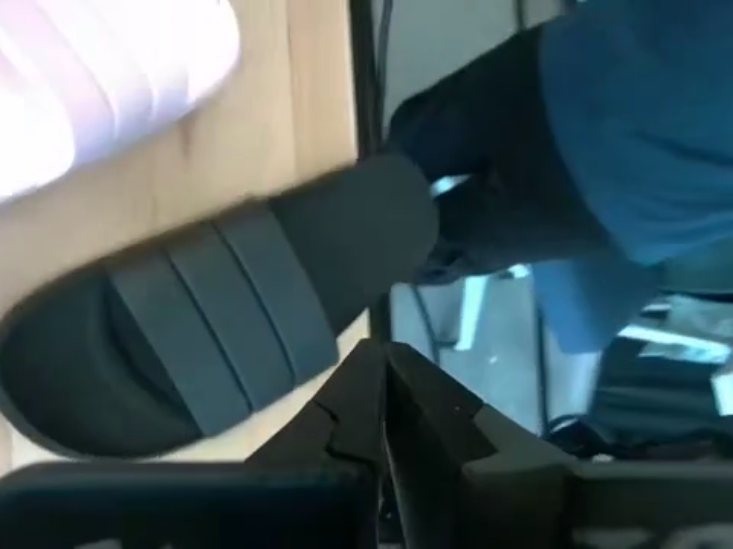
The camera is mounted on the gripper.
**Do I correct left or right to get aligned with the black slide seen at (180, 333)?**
The black slide seen at (180, 333)? left.

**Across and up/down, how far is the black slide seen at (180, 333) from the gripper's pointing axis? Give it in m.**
Go 0.081m left and 0.039m down.

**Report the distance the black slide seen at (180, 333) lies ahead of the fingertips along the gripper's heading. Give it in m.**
Roughly 0.095m.

